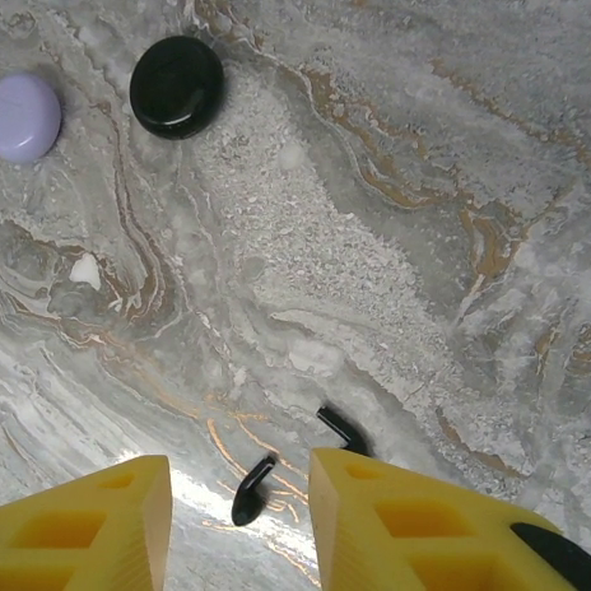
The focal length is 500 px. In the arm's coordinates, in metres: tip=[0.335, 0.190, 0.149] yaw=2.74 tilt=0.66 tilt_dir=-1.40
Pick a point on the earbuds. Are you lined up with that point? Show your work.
Earbuds: at (339, 426)
Going straight down, the gripper lands at: (355, 393)
Offset right in the picture: about -0.007 m
Offset up in the picture: about -0.014 m
Picture right, in the arm's axes = (cos(yaw), sin(yaw)) = (cos(2.74), sin(2.74)) = (-0.920, 0.391)
Picture up, in the arm's axes = (-sin(yaw), cos(yaw)) = (-0.391, -0.920)
Move = offset right * picture right + offset up * picture up = -0.007 * (-0.920, 0.391) + (-0.014) * (-0.391, -0.920) = (0.012, 0.010) m
New position = tip + move = (0.335, 0.190) + (0.012, 0.010) = (0.347, 0.200) m
Length of the move = sqrt(0.012^2 + 0.010^2) = 0.016 m
Lined up (within 0.02 m)? 0.016 < 0.02, so yes
